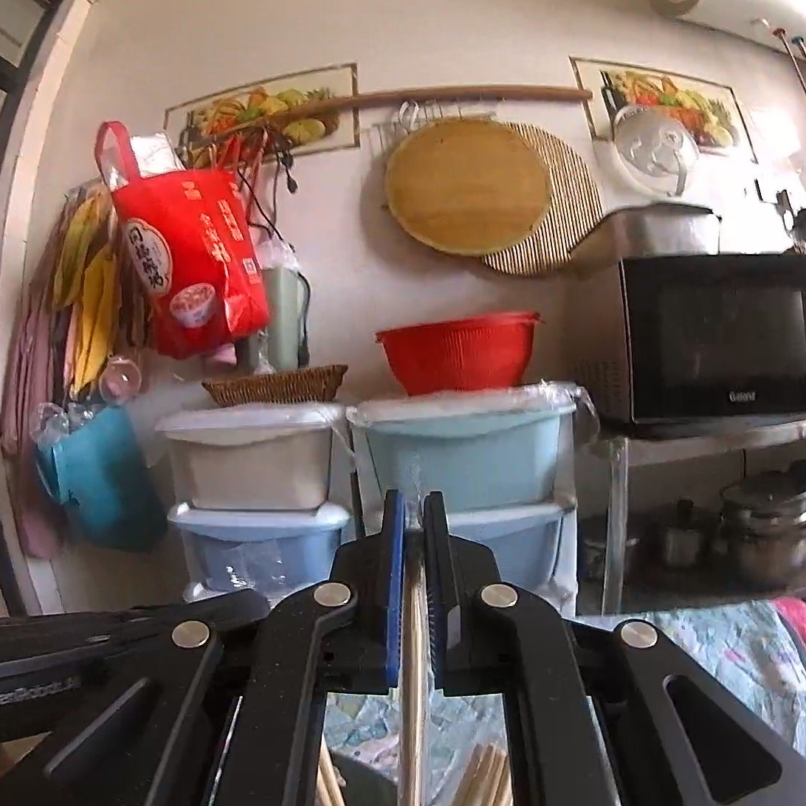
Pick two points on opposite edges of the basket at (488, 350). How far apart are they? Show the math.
True size ≈ 24.0 cm
Edges: (388, 361), (532, 347)
Size in pixels = sqrt((532 - 388)^2 + (361 - 347)^2) = 145 px
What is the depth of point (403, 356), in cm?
74.3
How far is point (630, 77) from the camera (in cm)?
94.4
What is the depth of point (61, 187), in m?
1.038
